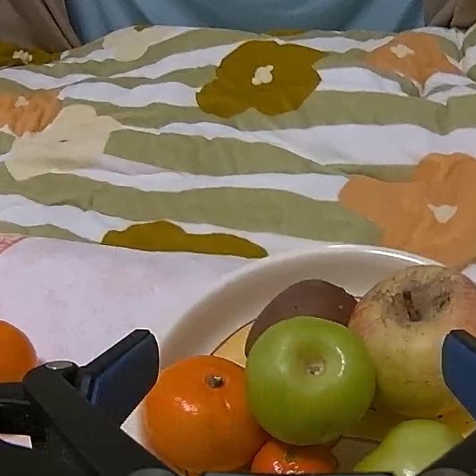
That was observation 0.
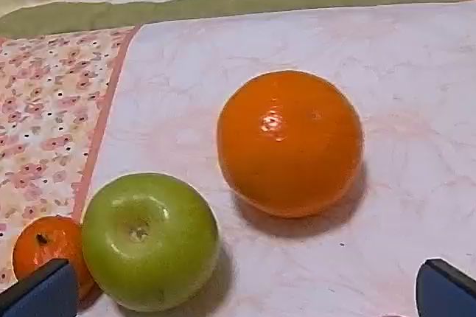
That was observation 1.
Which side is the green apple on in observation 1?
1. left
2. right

1

